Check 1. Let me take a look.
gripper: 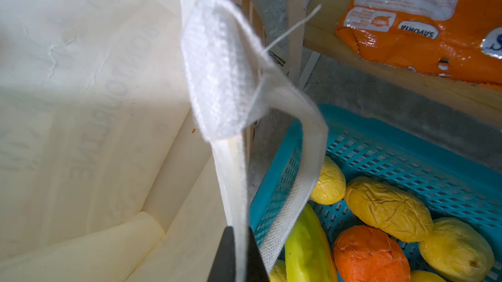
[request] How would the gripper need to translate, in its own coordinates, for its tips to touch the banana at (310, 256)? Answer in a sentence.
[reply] Getting the fingertips onto the banana at (310, 256) requires moving 7.4 centimetres to the right, 11.7 centimetres down and 6.2 centimetres forward.
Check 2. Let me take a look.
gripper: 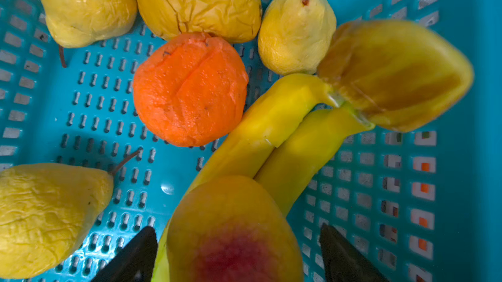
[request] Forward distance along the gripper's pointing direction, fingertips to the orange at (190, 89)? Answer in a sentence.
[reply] Measured along the approach axis, the fingertips are short of the orange at (190, 89) by 4.4 centimetres.
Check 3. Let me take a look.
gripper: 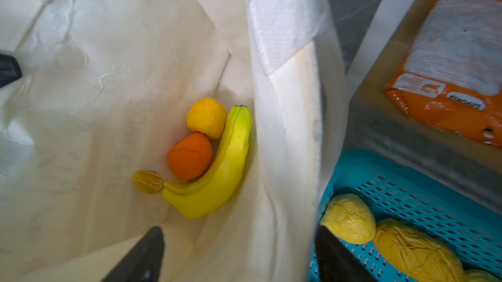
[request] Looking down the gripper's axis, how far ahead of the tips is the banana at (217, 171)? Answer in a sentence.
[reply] Depth-wise, along the approach, the banana at (217, 171) lies in front of the fingers by 14.7 centimetres.
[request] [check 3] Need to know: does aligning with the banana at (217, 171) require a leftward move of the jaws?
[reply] Yes
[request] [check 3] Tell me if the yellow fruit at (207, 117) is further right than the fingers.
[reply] No
